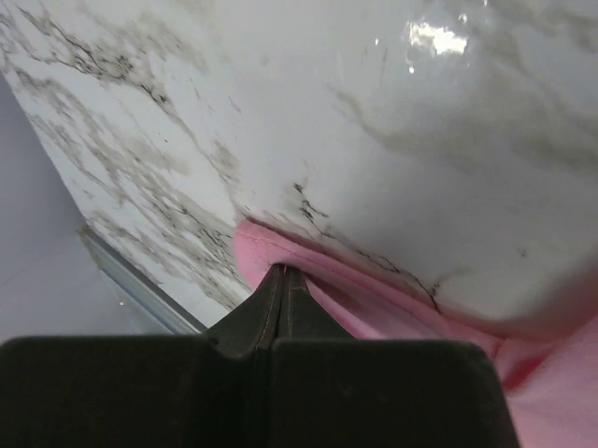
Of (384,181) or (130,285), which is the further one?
(130,285)

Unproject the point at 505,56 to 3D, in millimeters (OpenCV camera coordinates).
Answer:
(36, -30, 63)

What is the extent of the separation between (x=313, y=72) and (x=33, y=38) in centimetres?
17.2

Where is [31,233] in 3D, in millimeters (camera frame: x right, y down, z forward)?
(-265, 5, 355)

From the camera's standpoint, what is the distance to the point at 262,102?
0.108 metres

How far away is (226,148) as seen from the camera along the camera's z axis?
13.3 cm

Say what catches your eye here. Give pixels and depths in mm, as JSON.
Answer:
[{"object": "sleeve", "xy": [375, 299], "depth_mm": 128}]

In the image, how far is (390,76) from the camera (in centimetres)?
7.9

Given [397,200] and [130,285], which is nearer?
[397,200]

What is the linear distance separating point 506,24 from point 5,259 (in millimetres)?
436

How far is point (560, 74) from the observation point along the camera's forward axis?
60mm

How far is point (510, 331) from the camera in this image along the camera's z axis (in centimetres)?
10.1

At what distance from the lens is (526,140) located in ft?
0.227

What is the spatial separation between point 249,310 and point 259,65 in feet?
0.218

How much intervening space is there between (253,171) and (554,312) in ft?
0.324

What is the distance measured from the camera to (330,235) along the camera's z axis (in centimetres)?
12.6

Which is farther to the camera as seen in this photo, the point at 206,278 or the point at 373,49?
the point at 206,278

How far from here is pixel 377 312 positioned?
0.132m
